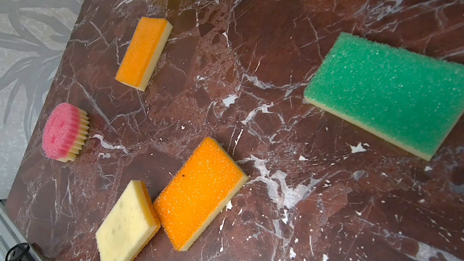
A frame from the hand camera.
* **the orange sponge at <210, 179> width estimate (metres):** 0.071
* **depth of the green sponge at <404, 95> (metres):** 0.207
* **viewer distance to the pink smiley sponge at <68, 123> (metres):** 0.470
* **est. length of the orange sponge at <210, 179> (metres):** 0.115
